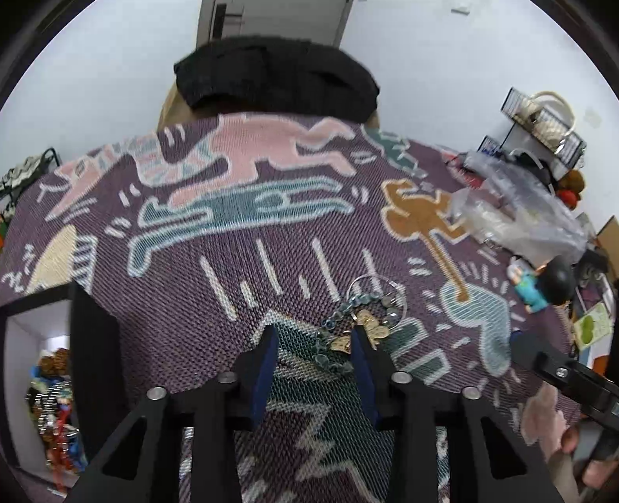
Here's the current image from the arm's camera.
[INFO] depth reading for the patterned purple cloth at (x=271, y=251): 7.7 inches
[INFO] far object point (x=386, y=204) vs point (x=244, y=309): point (x=386, y=204)
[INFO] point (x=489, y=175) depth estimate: 11.6 inches
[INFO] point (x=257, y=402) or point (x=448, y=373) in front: point (x=257, y=402)
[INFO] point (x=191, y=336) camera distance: 5.5 inches
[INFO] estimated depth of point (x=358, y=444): 4.4 inches
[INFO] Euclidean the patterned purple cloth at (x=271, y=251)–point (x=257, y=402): 5.4 inches
